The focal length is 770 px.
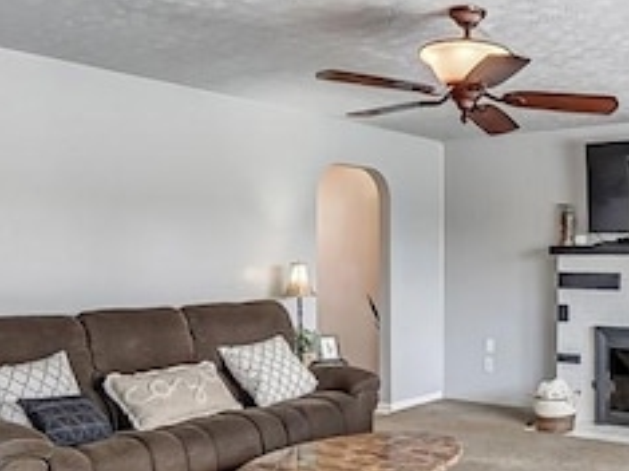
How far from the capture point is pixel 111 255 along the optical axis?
16.7ft

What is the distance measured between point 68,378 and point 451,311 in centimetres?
371

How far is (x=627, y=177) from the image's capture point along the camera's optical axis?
568cm

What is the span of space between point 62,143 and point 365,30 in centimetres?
202

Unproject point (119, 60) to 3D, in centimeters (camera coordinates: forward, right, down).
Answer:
(474, -102, -97)

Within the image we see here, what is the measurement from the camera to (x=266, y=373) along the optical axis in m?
4.73

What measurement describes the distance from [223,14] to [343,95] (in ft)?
5.66

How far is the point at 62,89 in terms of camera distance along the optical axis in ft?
16.0

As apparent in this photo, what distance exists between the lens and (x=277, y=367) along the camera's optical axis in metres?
4.79

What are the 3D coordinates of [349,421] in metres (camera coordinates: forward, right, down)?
(4.67, 0.23, 1.11)

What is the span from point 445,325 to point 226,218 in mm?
2506

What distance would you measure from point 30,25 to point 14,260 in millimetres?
1296

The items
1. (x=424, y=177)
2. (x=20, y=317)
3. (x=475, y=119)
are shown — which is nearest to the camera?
(x=475, y=119)

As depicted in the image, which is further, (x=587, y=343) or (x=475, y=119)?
(x=587, y=343)

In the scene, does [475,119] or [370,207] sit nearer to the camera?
[475,119]

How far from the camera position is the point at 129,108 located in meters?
5.16

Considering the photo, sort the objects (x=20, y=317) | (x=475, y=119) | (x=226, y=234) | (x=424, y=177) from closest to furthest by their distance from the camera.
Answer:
(x=475, y=119)
(x=20, y=317)
(x=226, y=234)
(x=424, y=177)

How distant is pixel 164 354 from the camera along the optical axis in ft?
15.5

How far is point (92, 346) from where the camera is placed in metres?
4.53

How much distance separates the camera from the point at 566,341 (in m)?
5.98

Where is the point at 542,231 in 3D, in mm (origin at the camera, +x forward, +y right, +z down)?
(6398, 1947, -34)

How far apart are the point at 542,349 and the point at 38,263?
384 cm

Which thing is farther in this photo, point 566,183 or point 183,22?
point 566,183
